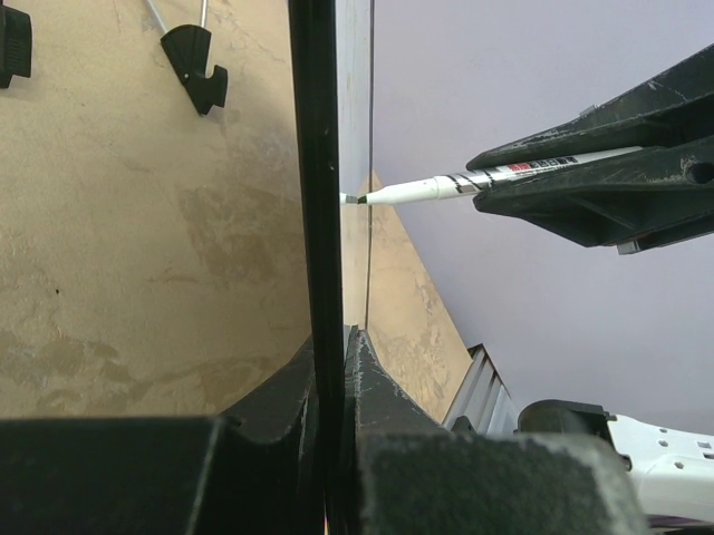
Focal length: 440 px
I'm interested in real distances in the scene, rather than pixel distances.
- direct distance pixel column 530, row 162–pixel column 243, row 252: 22 centimetres.
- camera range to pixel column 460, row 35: 60 centimetres.
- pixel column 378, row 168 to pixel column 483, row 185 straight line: 52 centimetres.
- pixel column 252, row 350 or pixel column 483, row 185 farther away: Pixel column 252, row 350.
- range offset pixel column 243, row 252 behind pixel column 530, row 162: 15 centimetres.
